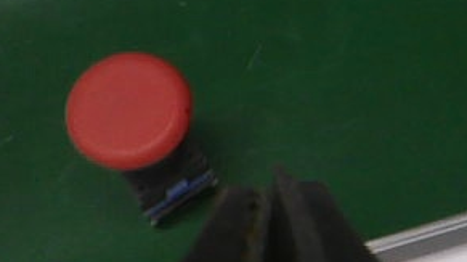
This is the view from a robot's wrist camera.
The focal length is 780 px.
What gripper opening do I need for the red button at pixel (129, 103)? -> 41 mm
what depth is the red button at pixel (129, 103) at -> 259 mm
